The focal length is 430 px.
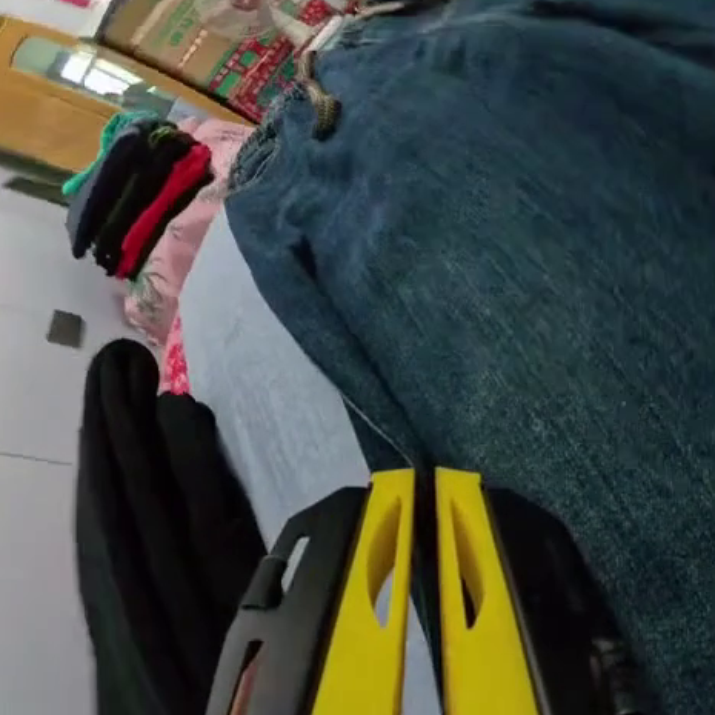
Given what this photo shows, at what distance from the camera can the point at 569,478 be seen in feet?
0.482

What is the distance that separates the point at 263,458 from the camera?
0.323 meters

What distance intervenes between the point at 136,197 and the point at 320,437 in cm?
132.5

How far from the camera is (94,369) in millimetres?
361

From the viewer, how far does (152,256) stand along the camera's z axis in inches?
50.47

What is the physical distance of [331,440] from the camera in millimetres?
269

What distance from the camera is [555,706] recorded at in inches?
1.90

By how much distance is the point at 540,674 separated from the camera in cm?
5.5

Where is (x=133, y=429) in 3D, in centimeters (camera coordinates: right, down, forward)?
(-18.2, 4.8, 32.6)

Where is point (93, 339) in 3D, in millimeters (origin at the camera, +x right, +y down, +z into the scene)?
(-825, -103, 1255)

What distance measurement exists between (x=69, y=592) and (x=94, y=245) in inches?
44.47

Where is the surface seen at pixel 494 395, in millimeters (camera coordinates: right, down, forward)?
(60, 15, 186)

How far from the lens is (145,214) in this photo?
127.7cm

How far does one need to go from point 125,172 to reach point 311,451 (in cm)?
136.3

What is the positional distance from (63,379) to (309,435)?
1.049 metres

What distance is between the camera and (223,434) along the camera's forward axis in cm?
38.4

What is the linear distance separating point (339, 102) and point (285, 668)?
43.6 cm

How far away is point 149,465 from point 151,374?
103 millimetres
